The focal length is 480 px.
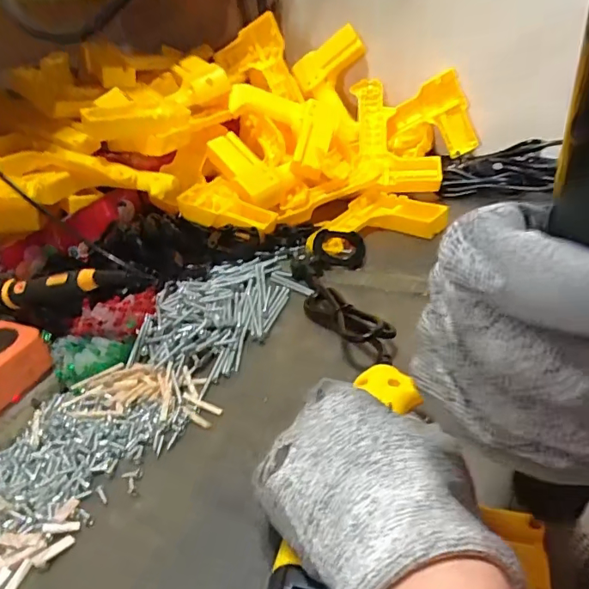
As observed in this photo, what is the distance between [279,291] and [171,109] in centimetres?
29.4

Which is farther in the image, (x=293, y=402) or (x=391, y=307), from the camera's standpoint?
(x=391, y=307)

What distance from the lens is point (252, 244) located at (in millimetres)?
559

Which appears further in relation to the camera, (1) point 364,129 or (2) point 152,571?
(1) point 364,129

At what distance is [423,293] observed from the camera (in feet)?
1.522

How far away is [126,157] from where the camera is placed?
24.12 inches

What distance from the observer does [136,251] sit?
53.6 centimetres

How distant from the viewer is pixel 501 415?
0.141m

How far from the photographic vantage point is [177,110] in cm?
59.9

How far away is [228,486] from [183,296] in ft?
0.667

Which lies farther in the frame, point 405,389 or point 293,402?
point 293,402

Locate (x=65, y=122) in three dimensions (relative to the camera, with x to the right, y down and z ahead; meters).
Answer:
(-0.282, -0.212, 0.597)

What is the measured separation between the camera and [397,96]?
33.70 inches

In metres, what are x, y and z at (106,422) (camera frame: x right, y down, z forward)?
(-0.139, 0.094, 0.357)

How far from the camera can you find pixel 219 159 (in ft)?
2.067

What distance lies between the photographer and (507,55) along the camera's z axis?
80.0 cm

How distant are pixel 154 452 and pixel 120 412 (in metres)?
0.045

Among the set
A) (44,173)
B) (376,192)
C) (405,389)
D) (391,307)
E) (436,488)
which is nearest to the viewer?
(436,488)

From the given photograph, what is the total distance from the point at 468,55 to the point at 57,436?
30.10 inches

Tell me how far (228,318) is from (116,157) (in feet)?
1.015

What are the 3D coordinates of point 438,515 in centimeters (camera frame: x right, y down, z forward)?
(5.2, 7.9, 17.4)

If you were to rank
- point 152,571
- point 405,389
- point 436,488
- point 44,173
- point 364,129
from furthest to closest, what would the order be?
point 364,129
point 44,173
point 405,389
point 152,571
point 436,488

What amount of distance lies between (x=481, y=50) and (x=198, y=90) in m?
0.444
